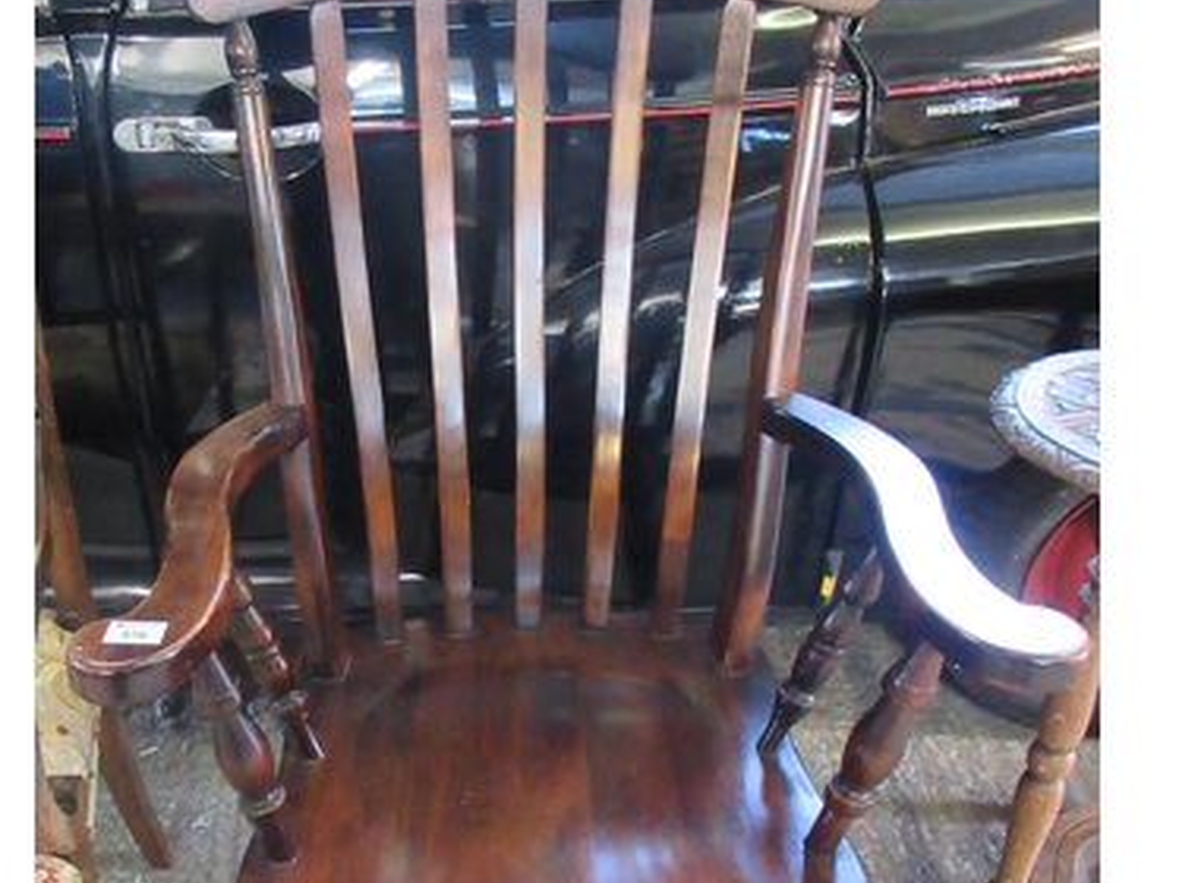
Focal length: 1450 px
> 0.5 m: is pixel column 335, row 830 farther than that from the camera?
Yes
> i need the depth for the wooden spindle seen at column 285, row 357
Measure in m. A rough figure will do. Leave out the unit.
1.0
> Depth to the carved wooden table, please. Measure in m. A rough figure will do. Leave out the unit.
1.2
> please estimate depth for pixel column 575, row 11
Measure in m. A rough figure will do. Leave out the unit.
1.4
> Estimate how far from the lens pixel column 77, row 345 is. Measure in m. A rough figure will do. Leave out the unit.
1.4
